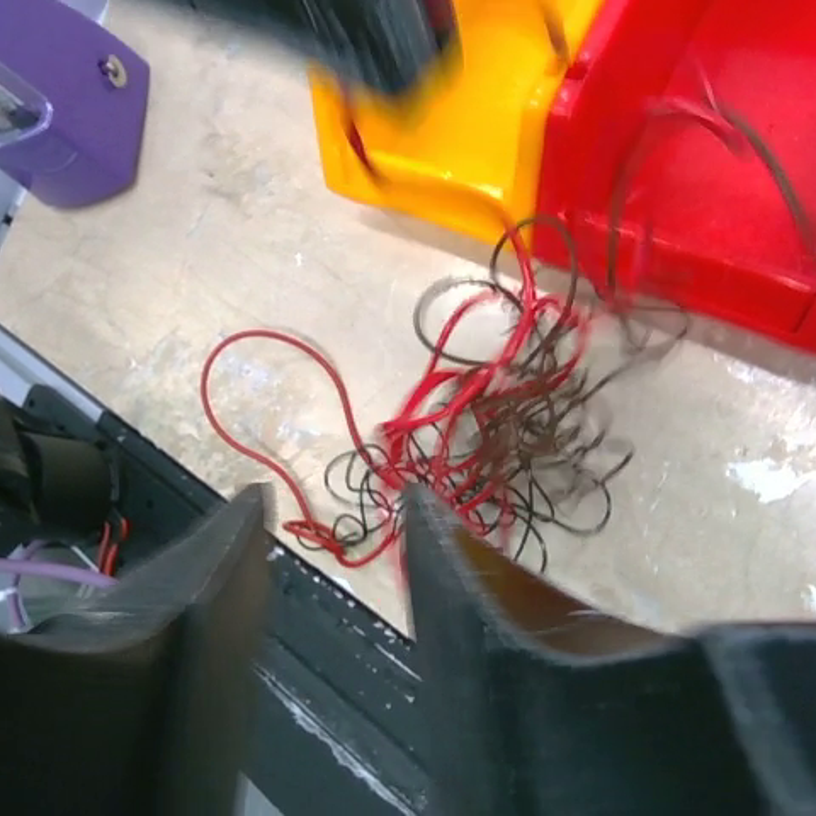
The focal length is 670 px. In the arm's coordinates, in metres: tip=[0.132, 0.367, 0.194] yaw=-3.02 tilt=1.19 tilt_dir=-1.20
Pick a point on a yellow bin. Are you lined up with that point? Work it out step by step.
Yellow bin: at (456, 148)
Where the gripper would land if lowered straight down: (545, 540)
Error right in the image ≈ -0.028 m
Error up in the image ≈ 0.202 m
Image right, in the arm's axes = (cos(yaw), sin(yaw)) = (cos(-3.02), sin(-3.02)) = (-0.993, -0.121)
Image up, in the arm's axes = (-sin(yaw), cos(yaw)) = (0.121, -0.993)
Move = error right × image right + error up × image up = -0.028 × (-0.993, -0.121) + 0.202 × (0.121, -0.993) = (0.052, -0.197) m
Goal = tip + move = (0.132, 0.367) + (0.052, -0.197) = (0.184, 0.170) m
Length of the move = √(0.052² + (-0.197)²) = 0.204 m
Lined up (within 0.02 m)? 0.204 ≥ 0.02, so no
